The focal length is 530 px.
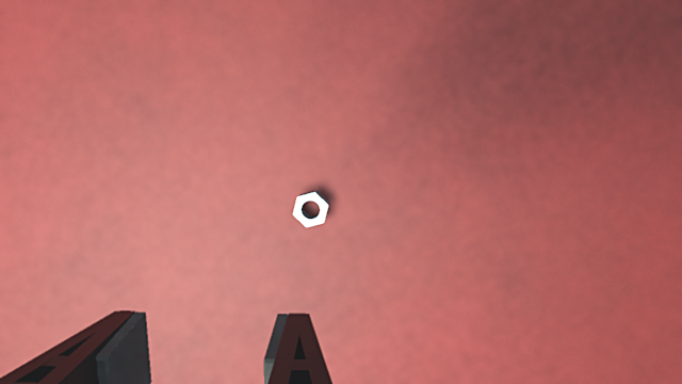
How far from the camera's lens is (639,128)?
0.21 metres

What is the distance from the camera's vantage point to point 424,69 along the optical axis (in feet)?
0.70

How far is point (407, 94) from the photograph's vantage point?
214 millimetres

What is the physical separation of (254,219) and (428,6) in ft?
0.37

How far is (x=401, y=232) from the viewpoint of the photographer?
22.4 cm

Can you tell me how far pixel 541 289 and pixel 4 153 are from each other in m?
0.24

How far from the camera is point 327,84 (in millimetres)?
216

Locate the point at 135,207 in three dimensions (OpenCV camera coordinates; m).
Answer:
(-0.089, 0.007, 0.231)

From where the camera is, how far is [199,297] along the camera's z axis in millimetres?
235

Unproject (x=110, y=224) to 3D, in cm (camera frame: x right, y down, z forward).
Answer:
(-10.1, 1.4, 23.3)

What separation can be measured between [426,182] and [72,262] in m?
0.16

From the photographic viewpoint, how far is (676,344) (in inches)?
8.78

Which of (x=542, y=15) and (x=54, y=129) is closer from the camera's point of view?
(x=542, y=15)

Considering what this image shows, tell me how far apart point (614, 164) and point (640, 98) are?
27mm

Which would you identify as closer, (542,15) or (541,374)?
(542,15)

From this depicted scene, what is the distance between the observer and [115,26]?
0.22 m

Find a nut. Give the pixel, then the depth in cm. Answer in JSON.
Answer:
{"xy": [304, 216], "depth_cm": 22.0}
